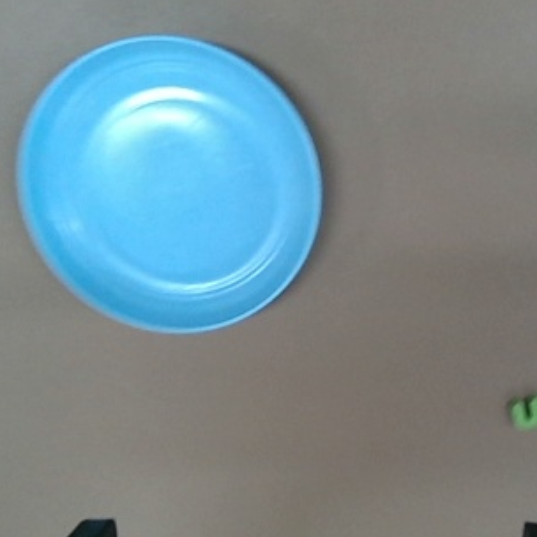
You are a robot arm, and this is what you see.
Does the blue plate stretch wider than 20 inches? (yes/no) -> No.
